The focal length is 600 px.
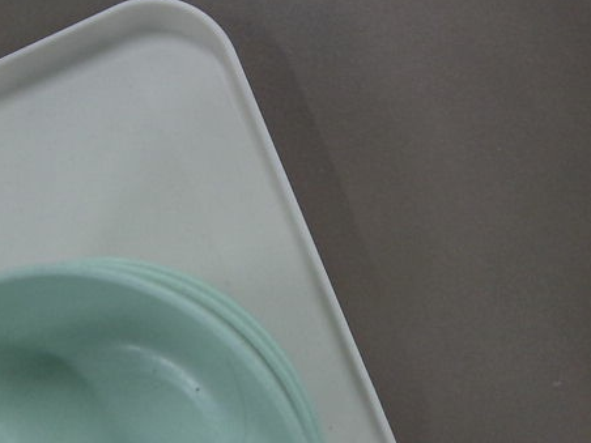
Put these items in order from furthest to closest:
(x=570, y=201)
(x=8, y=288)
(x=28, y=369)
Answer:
(x=570, y=201) → (x=28, y=369) → (x=8, y=288)

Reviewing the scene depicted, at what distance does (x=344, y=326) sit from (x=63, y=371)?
0.100m

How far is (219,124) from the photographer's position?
0.232 meters

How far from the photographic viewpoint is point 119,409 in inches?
8.20

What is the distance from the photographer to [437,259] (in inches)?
9.03

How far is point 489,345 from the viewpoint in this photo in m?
0.229

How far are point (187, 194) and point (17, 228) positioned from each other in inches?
2.79

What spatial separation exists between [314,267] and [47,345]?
9.8cm

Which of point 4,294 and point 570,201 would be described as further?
point 570,201

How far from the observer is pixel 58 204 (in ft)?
0.776

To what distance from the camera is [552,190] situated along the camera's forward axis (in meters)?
0.226

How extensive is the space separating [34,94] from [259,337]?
0.131 metres

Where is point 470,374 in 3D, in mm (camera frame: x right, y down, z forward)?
(65, 57, 230)

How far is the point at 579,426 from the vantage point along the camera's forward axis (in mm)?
228

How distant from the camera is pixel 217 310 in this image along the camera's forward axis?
0.685 ft

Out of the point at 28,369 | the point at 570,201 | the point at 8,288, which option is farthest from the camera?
the point at 570,201

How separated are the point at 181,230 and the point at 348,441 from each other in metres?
0.102

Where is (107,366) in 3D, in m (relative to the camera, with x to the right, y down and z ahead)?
(-0.065, 0.050, 0.207)

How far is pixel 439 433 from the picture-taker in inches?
9.11

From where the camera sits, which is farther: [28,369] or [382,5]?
[382,5]

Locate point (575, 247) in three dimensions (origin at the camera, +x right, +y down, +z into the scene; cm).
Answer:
(10.2, 0.9, 22.6)

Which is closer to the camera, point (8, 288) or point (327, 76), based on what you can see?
point (8, 288)

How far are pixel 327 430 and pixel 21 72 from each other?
0.183 meters
